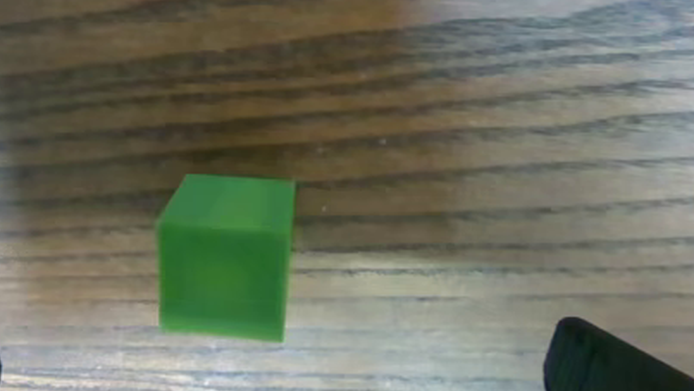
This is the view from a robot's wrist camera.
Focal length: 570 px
Compared to 1 cm, is the green cube @ <226, 257> wider? (Y/N)
Answer: Y
